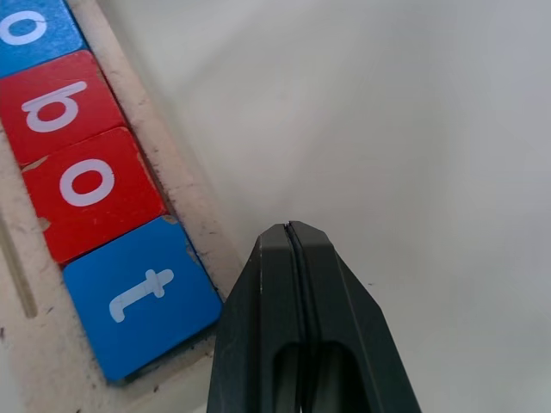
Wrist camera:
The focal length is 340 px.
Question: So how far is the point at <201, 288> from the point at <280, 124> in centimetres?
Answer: 6.3 cm

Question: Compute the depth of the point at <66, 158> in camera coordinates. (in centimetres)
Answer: 9.6 cm

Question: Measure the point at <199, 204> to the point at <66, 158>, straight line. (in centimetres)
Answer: 3.9 cm

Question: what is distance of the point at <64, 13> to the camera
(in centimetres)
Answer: 11.2 cm

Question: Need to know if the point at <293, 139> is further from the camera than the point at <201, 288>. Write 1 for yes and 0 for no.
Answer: 1

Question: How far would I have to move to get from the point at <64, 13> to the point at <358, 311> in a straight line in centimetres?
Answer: 12.9 cm

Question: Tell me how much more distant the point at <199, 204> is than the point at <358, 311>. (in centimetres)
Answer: 3.3 cm

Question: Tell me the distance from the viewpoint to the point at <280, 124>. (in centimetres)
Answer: 11.9 cm

